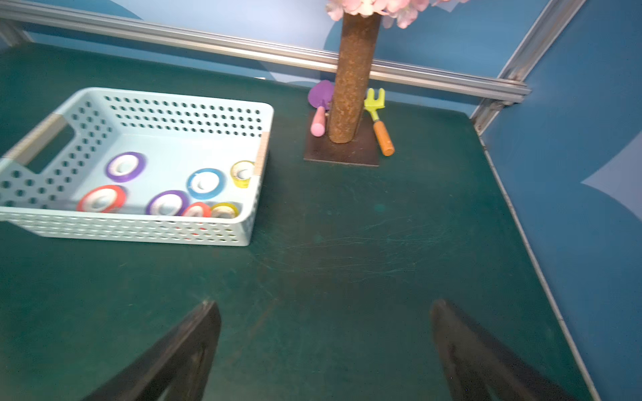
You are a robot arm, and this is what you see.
left shift needed to align gripper with the purple roll at (125, 166)? Answer yes or no. Answer: yes
What is the depth gap between the gripper fingertips and the purple roll at (125, 166), along the approach direction only (centimeters)? Leave out the unit. Answer: 29.7
